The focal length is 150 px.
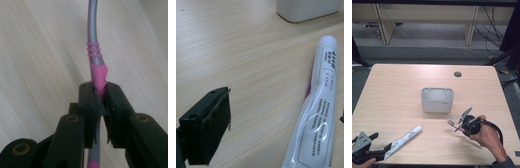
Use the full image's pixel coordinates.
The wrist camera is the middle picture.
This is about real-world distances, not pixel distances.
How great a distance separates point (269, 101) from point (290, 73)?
0.176 feet

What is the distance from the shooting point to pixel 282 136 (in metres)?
0.145

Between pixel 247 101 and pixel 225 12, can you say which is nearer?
pixel 247 101

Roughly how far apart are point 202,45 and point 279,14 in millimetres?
162

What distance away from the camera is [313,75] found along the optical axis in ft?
0.585

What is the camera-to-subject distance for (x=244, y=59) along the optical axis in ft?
0.718

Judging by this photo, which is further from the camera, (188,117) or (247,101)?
(247,101)

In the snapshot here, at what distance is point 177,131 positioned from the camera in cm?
6.8

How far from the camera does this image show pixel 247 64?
0.212 m

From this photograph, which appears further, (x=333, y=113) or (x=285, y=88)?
(x=285, y=88)

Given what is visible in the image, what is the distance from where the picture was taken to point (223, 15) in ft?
1.006

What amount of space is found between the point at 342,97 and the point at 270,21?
0.655 ft

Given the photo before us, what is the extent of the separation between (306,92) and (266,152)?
84 mm

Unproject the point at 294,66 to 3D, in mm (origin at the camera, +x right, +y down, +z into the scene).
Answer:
(49, -24, 209)

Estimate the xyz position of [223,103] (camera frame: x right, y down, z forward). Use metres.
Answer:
(-0.020, 0.011, 0.089)

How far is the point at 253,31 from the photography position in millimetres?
269

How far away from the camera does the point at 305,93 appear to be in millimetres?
179
